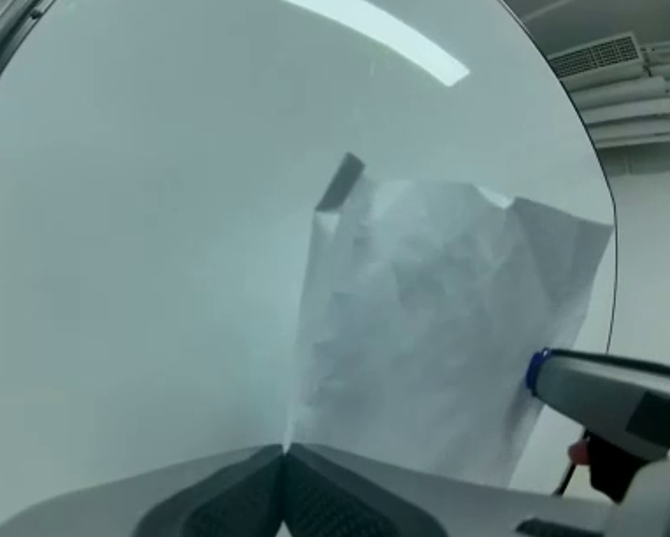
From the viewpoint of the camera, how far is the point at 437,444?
0.455ft

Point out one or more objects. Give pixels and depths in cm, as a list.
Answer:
- paper [435, 325]: 15.0 cm

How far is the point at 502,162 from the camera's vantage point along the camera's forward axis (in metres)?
0.210

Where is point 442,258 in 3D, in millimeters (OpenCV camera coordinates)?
(63, -7, 156)

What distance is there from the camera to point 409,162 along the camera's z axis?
15.4 cm

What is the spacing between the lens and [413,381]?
13.9 centimetres

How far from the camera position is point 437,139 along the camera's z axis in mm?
167

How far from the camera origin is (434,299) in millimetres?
152

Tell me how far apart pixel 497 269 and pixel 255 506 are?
7.21 inches

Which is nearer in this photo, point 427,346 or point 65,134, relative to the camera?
point 65,134

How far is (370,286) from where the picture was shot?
0.142m

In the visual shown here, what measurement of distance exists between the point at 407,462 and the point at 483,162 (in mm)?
213

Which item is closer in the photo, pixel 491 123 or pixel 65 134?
pixel 65 134

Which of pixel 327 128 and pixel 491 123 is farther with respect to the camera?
pixel 491 123

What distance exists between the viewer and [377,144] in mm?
145

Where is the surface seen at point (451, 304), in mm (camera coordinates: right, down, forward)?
(70, 20, 155)

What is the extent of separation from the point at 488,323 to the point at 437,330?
39 millimetres

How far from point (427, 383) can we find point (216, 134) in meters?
0.167
